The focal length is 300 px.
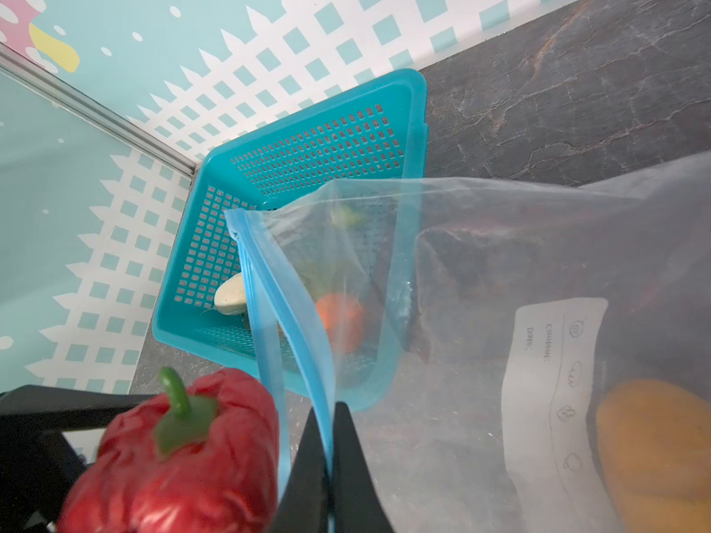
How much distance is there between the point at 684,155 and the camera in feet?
0.77

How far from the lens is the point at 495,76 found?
1.088 ft

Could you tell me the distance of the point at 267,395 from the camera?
0.338 ft

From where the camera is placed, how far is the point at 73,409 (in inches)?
4.49

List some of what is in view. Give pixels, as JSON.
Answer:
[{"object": "bag", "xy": [512, 253]}, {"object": "blue zipper", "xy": [301, 323]}]

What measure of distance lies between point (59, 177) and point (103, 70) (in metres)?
0.22

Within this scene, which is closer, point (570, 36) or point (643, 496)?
point (643, 496)

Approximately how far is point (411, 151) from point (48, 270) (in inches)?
27.60

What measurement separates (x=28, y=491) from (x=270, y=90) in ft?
1.76

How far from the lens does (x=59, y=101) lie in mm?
529

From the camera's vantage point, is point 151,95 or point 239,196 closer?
point 239,196

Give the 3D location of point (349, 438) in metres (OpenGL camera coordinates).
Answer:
(-0.002, -0.041, -0.078)

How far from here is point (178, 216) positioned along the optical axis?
73.4cm

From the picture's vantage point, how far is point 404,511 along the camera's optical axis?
0.26 m

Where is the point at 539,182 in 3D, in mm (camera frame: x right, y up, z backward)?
(163, 71, -279)

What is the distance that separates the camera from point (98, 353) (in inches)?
23.15

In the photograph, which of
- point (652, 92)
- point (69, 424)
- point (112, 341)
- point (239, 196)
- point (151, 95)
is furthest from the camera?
point (112, 341)

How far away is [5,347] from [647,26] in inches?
37.09
